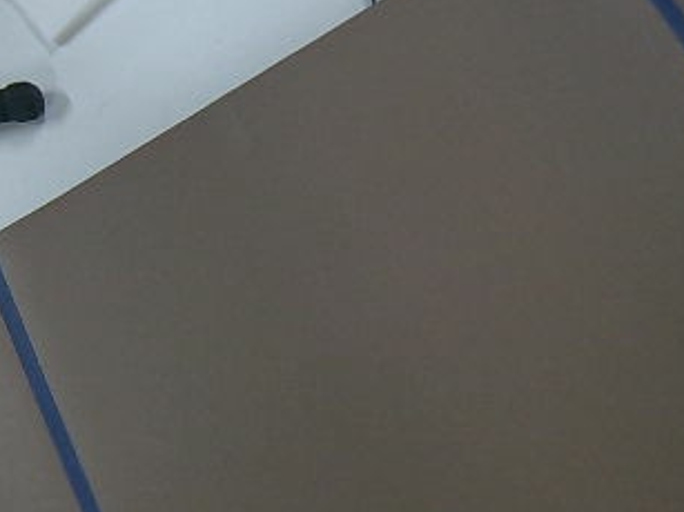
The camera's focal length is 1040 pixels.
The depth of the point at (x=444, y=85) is fifty-seven centimetres.
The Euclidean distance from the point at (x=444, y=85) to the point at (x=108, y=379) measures twenty-five centimetres.
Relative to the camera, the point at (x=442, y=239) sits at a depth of fifty-four centimetres.
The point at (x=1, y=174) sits seventy-six centimetres from the camera.
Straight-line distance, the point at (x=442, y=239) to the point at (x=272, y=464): fifteen centimetres.
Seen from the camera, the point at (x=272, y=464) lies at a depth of fifty-four centimetres.
